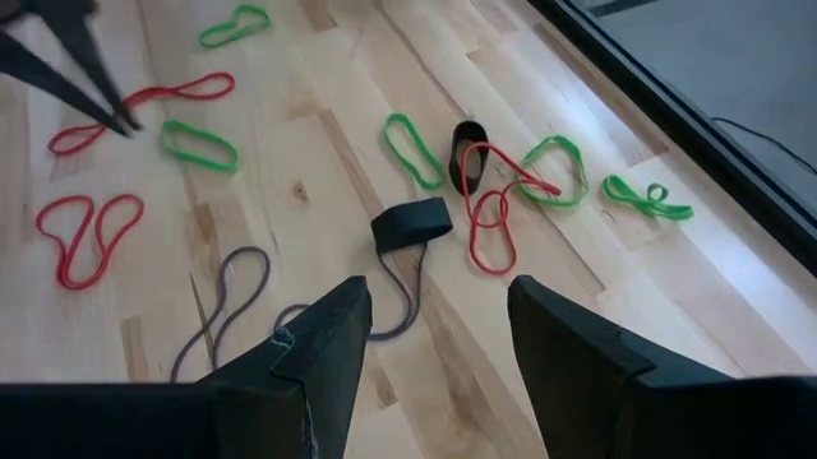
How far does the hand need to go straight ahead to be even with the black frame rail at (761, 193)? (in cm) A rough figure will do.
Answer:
17cm
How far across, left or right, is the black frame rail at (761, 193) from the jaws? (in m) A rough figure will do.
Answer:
0.23m to the right
